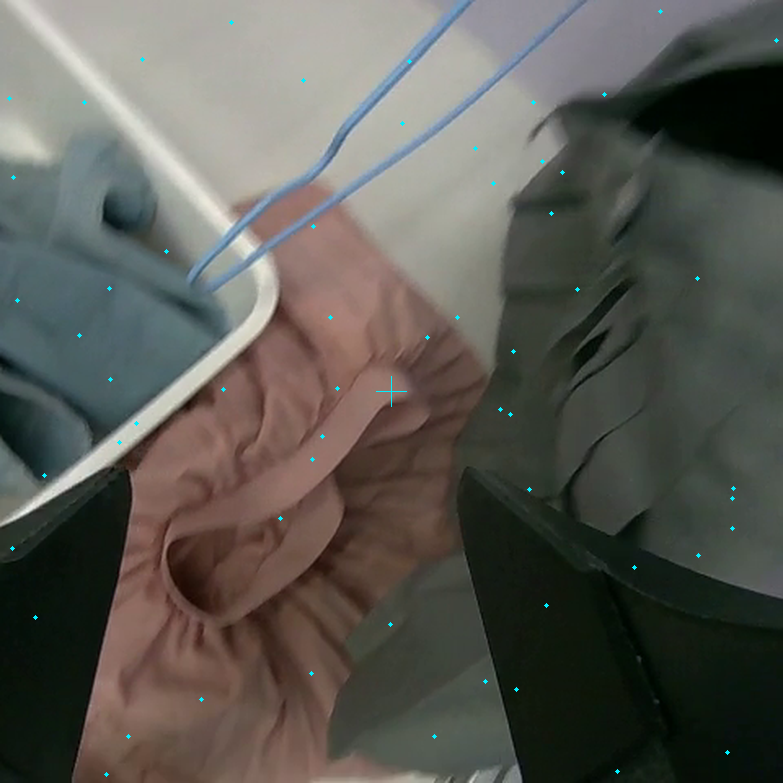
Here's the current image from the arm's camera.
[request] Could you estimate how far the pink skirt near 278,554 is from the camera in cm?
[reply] roughly 44.8 centimetres
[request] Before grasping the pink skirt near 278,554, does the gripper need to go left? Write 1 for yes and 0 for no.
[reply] 1
